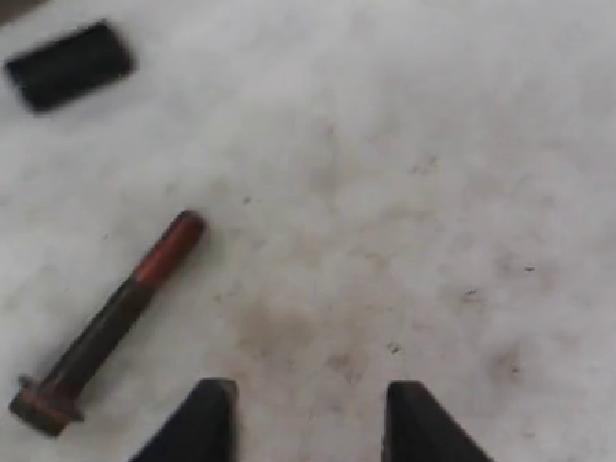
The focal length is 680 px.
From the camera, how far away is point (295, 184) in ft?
0.744

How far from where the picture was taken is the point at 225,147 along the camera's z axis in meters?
0.225

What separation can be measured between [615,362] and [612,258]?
0.037 m

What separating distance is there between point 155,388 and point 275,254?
0.182 feet

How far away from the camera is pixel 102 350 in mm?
192

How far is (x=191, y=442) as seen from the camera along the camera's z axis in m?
0.094

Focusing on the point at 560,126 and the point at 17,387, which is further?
the point at 560,126

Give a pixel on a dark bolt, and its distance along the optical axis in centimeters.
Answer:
(111, 326), 19.2 centimeters

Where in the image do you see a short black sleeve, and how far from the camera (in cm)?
(70, 65), 20.3 cm

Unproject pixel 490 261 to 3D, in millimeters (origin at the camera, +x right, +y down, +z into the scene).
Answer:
(63, 10, 235)

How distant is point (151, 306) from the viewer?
205mm

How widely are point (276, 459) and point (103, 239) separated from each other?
8.5 cm

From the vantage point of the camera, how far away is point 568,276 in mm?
240

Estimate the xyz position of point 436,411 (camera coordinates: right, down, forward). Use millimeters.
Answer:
(20, 28, 104)

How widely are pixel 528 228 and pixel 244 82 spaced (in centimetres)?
11.2

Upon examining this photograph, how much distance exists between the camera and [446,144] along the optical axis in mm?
243

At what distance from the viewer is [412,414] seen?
0.355 ft

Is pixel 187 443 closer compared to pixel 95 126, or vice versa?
pixel 187 443
